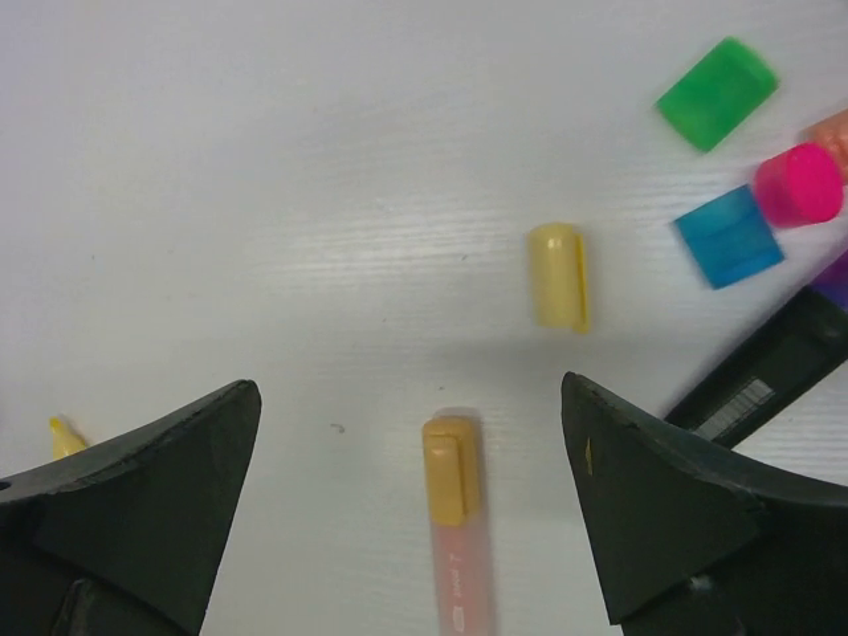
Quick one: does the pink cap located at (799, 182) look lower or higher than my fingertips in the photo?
higher
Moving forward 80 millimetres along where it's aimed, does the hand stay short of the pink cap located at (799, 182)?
no
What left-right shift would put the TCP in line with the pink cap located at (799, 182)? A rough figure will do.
12 centimetres to the right
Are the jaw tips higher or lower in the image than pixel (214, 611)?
higher
